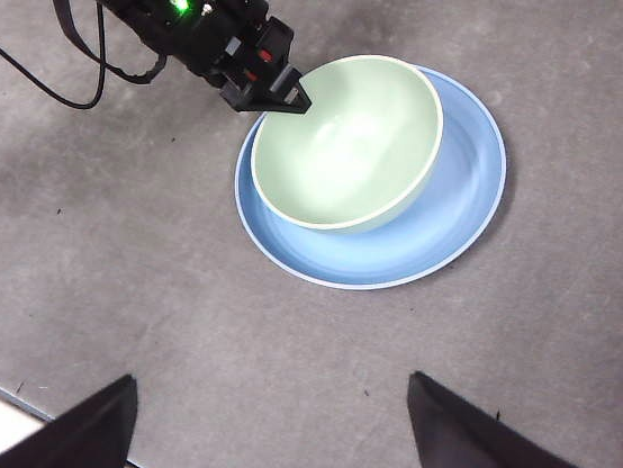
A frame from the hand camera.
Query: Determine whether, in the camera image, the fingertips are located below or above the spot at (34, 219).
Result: below
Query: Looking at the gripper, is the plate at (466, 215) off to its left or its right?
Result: right
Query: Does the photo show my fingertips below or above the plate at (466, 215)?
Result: below
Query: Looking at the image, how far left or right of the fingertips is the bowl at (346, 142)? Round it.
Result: right by 6 cm
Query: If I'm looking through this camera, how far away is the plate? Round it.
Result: 37 cm
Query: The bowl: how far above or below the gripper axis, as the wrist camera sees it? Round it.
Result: up by 2 cm
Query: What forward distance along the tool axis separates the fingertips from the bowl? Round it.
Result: 32 cm
